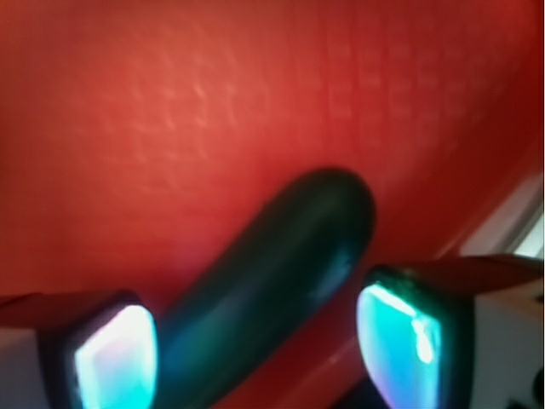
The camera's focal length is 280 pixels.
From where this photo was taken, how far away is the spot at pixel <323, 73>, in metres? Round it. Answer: It's about 0.08 metres away.
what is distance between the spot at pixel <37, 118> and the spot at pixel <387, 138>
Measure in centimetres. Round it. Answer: Somewhere around 11 centimetres.
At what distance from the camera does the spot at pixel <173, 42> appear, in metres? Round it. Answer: It's roughly 0.08 metres from the lens.
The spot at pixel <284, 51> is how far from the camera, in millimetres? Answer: Looks like 80 millimetres.
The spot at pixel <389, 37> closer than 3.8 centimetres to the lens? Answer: No.
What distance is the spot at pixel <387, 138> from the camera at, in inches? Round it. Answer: Approximately 3 inches.
